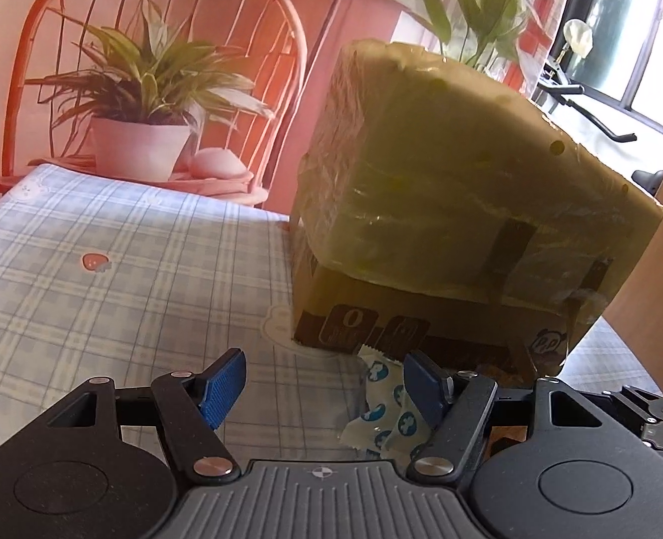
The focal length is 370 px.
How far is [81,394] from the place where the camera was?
0.250 ft

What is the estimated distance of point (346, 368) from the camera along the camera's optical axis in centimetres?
27.9

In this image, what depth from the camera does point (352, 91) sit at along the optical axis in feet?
0.744

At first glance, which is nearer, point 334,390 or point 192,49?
point 334,390

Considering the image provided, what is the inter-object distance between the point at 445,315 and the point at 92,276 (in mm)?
280

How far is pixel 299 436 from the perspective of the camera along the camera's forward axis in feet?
0.718

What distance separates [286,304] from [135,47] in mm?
359

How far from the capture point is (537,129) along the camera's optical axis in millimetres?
181

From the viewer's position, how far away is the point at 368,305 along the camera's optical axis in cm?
25.7

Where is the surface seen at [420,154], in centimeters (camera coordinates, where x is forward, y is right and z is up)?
(19.4, 4.9, 6.3)

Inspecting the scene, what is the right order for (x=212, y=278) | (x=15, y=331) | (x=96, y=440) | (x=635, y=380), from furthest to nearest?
(x=635, y=380) > (x=212, y=278) > (x=15, y=331) > (x=96, y=440)

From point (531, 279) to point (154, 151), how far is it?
0.460m

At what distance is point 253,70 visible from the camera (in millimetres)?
438

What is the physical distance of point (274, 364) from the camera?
26.0 cm

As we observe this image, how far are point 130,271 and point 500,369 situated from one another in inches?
13.39

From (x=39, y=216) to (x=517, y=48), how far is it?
803 millimetres

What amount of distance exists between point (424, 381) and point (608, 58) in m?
2.020

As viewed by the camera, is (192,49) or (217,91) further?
(217,91)

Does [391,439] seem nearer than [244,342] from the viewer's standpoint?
Yes

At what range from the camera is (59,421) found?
65mm

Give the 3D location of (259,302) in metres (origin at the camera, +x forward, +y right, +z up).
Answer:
(0.305, -0.060, -0.027)

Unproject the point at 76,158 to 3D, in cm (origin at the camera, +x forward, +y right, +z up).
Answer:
(39.9, -34.1, 14.9)

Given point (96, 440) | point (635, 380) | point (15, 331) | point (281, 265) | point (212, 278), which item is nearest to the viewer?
point (96, 440)
